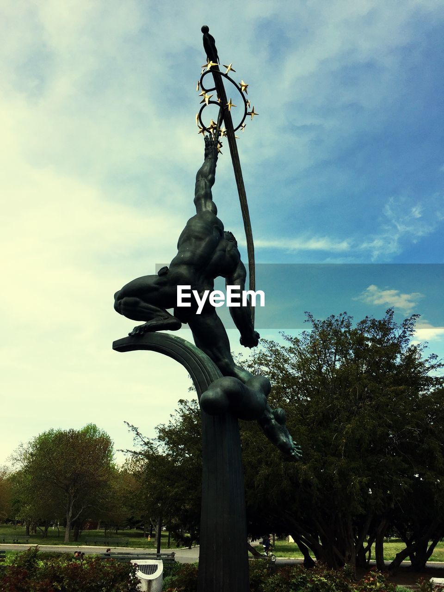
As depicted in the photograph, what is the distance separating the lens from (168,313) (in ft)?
20.4

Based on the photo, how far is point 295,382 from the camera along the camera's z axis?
18.2m

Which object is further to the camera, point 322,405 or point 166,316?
point 322,405

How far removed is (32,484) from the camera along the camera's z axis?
36.3 metres

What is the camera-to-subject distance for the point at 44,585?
565cm

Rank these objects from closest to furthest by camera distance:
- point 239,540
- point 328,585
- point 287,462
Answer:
1. point 239,540
2. point 328,585
3. point 287,462

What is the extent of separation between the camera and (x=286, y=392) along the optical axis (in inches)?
729

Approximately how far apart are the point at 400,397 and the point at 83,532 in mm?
50179

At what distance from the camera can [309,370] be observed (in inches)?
731

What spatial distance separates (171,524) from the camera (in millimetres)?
21172

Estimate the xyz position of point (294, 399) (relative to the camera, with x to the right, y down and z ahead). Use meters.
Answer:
(2.87, 4.10, 18.30)

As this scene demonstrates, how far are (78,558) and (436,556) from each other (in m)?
32.8

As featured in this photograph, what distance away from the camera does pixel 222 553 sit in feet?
15.9

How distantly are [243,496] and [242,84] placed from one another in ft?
19.9

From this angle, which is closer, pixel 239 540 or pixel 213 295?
pixel 239 540

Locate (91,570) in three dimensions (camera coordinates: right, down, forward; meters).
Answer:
(-1.97, 4.13, 6.95)

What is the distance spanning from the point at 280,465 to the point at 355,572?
642 cm

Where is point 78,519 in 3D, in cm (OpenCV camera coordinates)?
(-1258, 1962, 4056)

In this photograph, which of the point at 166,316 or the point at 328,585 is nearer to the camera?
the point at 166,316

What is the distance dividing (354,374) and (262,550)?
18.6m

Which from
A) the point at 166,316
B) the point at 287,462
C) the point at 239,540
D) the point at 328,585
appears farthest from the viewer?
the point at 287,462

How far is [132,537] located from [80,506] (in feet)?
51.3

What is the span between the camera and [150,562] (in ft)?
46.6
